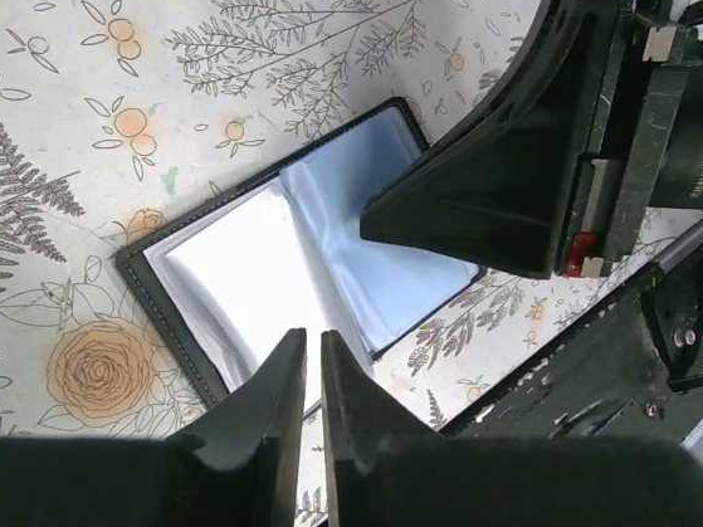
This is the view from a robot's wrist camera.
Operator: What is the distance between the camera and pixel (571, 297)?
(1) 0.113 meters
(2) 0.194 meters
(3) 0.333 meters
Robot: (3)
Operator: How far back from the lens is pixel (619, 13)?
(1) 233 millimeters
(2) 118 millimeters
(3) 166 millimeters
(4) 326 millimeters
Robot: (3)
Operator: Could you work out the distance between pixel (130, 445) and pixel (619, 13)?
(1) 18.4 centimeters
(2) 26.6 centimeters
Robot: (1)
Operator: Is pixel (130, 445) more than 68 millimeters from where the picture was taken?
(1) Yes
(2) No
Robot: (2)
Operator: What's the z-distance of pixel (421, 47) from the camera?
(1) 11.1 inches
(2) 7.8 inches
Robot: (1)
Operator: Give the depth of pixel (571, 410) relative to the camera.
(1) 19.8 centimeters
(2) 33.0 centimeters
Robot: (2)
